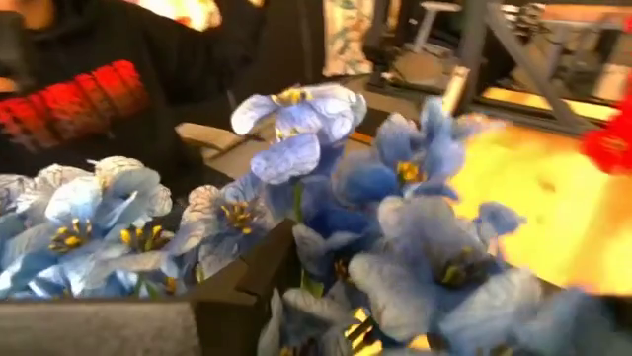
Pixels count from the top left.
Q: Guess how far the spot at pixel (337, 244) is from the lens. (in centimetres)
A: Somewhere near 9.4 centimetres.
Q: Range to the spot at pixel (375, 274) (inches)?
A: I'd say 3.2 inches.
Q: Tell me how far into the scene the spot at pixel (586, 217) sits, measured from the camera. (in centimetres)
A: 47.6 centimetres or so.
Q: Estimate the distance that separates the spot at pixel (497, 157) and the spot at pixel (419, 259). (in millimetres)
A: Close to 637 millimetres.
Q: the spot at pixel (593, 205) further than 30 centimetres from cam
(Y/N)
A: Y.
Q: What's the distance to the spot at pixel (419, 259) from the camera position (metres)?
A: It's about 0.083 metres away.
